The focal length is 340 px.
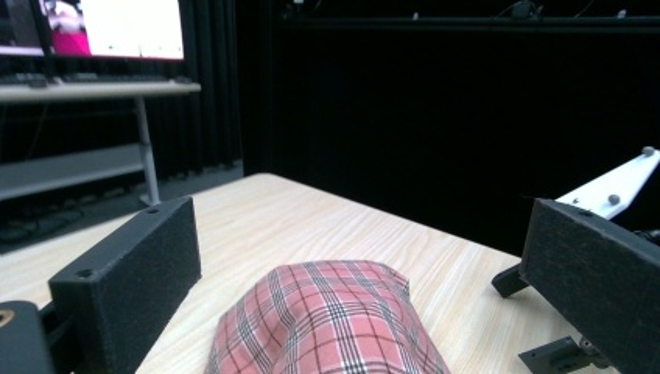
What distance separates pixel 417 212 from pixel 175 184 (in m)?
1.745

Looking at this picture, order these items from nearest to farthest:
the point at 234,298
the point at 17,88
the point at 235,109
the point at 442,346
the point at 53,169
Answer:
the point at 442,346, the point at 234,298, the point at 17,88, the point at 53,169, the point at 235,109

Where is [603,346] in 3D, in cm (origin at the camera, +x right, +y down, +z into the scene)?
(5.7, 3.3, 7.0)

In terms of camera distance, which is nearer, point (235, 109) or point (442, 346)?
point (442, 346)

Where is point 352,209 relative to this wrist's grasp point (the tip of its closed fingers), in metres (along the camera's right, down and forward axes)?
(0.025, 0.027, 0.409)

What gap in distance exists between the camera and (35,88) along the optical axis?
51.04 inches

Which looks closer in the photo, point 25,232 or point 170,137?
point 25,232

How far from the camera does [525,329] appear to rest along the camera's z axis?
1.011 feet

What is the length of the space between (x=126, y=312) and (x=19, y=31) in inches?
77.83

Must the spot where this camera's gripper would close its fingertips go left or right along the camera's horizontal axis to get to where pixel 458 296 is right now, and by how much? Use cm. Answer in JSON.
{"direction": "right", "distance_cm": 12.3}

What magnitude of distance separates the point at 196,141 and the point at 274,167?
104.6 cm

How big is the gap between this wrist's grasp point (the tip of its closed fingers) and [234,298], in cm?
25.4

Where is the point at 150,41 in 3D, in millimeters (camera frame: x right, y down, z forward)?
(-956, -774, 1781)

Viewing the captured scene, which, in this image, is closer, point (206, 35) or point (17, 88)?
point (17, 88)

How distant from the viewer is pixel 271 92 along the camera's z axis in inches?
61.96

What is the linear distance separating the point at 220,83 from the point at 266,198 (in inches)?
86.73

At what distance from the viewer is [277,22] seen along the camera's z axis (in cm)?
150.0

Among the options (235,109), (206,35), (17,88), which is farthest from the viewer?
(235,109)

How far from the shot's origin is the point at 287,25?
1490mm

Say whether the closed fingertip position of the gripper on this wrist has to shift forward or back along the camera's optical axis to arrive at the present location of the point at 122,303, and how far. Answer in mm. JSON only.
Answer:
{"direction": "back", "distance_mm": 50}

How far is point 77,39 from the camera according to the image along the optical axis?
5.119 feet

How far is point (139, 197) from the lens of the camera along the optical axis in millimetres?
2157

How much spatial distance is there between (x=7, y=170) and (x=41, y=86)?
0.495 meters

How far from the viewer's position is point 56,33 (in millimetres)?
1505

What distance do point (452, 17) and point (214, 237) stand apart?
3.377 ft

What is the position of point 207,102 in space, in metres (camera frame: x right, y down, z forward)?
(-0.884, -0.615, 2.435)

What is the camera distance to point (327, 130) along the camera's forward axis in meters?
1.661
